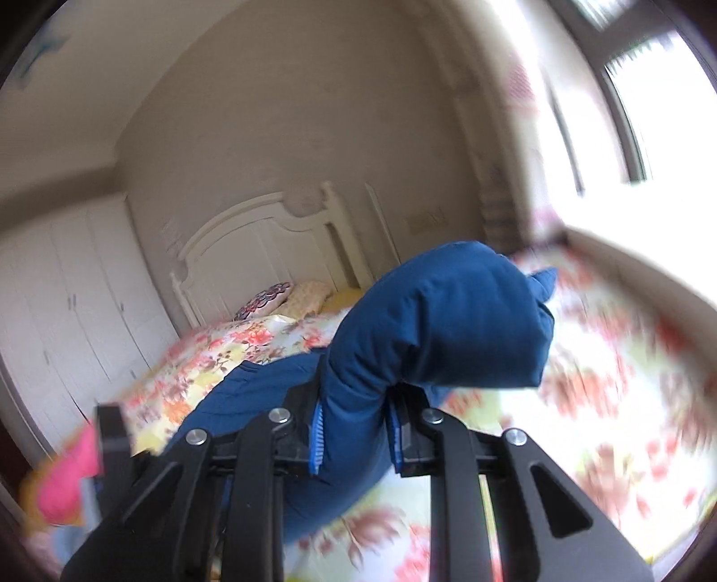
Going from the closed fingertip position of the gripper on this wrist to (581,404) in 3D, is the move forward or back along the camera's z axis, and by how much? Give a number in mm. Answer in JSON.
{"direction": "forward", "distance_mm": 37}

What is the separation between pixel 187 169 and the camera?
1.46 m

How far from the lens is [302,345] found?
0.57 m

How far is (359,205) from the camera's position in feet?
4.17

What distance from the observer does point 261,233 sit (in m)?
1.44

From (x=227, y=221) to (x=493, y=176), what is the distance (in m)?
1.42

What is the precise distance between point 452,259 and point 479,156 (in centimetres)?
93.0

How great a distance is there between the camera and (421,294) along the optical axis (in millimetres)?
82

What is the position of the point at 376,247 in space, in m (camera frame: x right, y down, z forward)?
(0.093, -0.223, 1.323)

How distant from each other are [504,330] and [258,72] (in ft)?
5.78

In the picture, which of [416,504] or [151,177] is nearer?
[416,504]

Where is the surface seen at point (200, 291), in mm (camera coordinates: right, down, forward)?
(-1119, -12, 1747)

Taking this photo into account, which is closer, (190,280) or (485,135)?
(485,135)

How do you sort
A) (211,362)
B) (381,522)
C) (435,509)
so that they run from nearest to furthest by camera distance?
(435,509) → (381,522) → (211,362)

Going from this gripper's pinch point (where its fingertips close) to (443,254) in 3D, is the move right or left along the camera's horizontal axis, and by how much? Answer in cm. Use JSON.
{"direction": "right", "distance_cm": 2.9}

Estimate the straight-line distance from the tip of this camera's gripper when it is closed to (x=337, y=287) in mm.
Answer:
1302

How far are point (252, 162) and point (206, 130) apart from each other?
1.585 ft

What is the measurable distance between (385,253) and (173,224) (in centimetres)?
155.7

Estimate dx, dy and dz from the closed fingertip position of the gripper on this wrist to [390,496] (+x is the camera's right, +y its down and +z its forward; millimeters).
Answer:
(27, 136, 57)

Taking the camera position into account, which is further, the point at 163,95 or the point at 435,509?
the point at 163,95

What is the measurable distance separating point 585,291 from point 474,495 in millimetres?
408

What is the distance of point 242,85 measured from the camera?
1171mm

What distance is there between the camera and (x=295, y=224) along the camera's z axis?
1363mm

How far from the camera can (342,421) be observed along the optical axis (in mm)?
86

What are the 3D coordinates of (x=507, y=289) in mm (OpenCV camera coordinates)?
(48, -1, 78)

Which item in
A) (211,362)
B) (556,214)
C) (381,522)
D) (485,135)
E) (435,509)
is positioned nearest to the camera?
(435,509)

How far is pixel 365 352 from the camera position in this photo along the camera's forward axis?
0.09m
